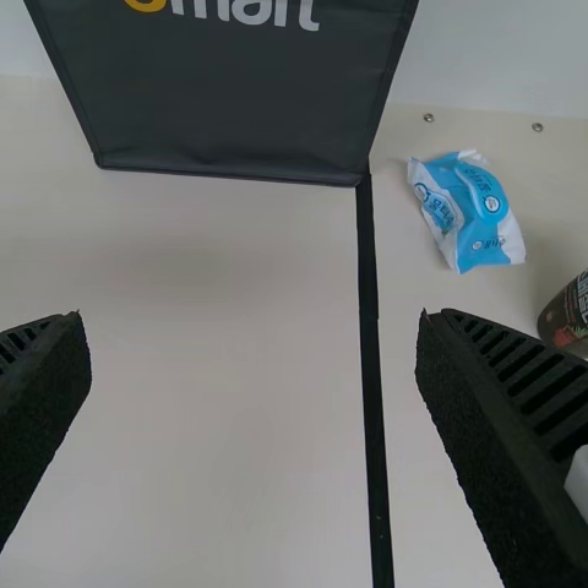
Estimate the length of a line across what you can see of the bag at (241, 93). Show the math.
Physical span ~ 29.1 cm
Opposite edges: (67, 93), (386, 93)
Span in the image = 386 - 67 = 319 px
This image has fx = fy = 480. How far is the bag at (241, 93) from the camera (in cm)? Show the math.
Distance from the camera = focal length * physical span / span in the image = 480 * 29.1 / 319 = 43.8 cm
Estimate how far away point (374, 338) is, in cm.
46.3
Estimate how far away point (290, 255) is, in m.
0.49
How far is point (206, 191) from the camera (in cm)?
52.0
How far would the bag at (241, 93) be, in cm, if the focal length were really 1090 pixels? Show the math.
Distance from the camera = focal length * physical span / span in the image = 1090 * 29.1 / 319 = 99.4 cm
